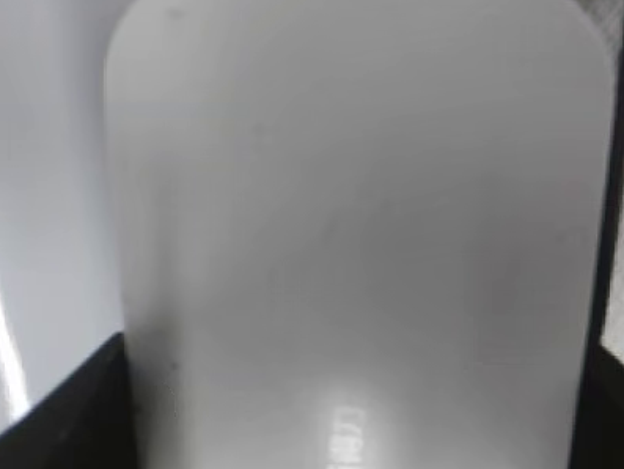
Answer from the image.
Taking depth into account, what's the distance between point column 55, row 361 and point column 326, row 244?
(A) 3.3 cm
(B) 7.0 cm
B

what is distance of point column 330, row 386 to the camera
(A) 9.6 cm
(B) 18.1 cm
A

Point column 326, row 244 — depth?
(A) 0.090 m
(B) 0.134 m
A

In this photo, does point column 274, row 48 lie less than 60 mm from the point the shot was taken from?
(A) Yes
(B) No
B

